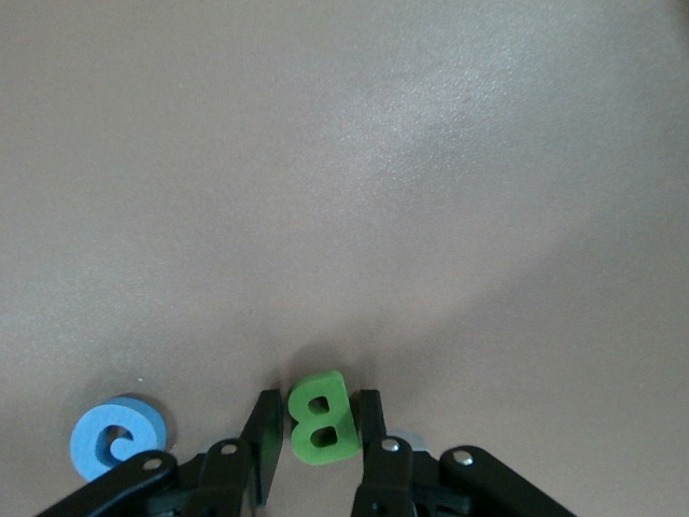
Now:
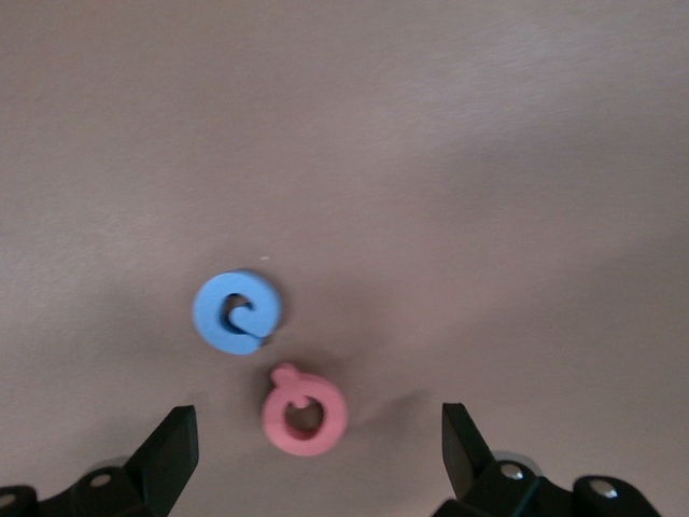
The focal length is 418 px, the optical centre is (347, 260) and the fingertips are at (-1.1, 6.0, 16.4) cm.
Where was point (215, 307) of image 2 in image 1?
[93, 443]
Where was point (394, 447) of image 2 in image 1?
out of view
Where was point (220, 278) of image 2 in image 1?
[93, 412]
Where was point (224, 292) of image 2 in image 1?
[101, 426]
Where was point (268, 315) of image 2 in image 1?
[149, 440]
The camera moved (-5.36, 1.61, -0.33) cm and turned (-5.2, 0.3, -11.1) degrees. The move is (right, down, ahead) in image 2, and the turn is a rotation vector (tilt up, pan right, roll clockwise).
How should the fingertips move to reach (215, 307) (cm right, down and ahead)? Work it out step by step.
Match in image 1: (93, 443)
Lens distortion: small
With the camera's turn undone = (93, 443) rotated by (5.2, -0.3, 11.1) degrees = (71, 350)
Shift in x = 71 - 215 = -144 px
Pixels from centre = 71 - 347 = -276 px
Depth = (focal length · move right - pixels from centre · move ahead) / shift = (418 · (-5.36) - (-276) · (-0.33)) / (-144) = (-2240.48 - 91.08) / (-144) = -2331.56 / (-144) = 16.2 cm
Right of the camera = (x - centre x) · depth / focal length = (215 - 347) · 16.2 / 418 = -5.1 cm
Down from the camera = (y - centre y) · depth / focal length = (307 - 260) · 16.2 / 418 = 1.8 cm
From the fingertips = (right, down, depth) - fingertips = (-5.1, 1.8, 16.2) - (-1.1, 6.0, 16.4) = (-4.0, -4.2, -0.2) cm
Would the fingertips close on that exact spot? no
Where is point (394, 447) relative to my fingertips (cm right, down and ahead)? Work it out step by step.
Match in image 1: out of view, so can't triangulate
Depth ≈ 17.5 cm
Right of the camera = (x - centre x) · depth / focal length = (394 - 347) · 17.5 / 418 = 2.0 cm
Down from the camera = (y - centre y) · depth / focal length = (447 - 260) · 17.5 / 418 = 7.8 cm
From the fingertips = (right, down, depth) - fingertips = (2.0, 7.8, 17.5) - (-1.1, 6.0, 16.4) = (3.1, 1.8, 1.1) cm
Would the fingertips close on that exact spot? no
